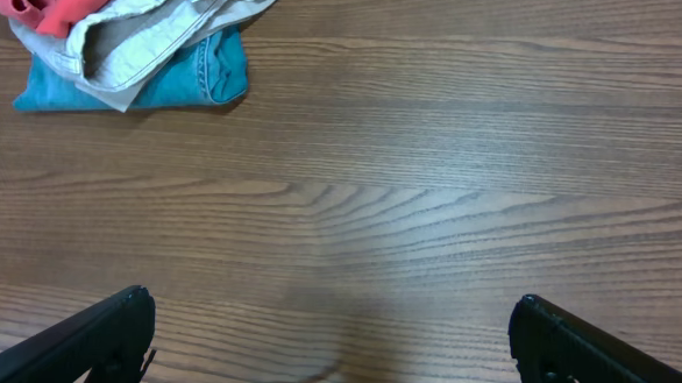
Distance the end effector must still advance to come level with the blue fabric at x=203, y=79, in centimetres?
30.1 cm
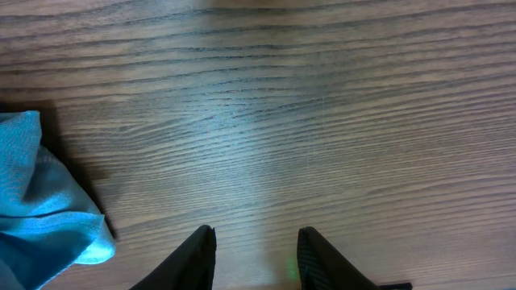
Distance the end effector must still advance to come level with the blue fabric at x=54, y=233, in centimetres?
6.6 cm
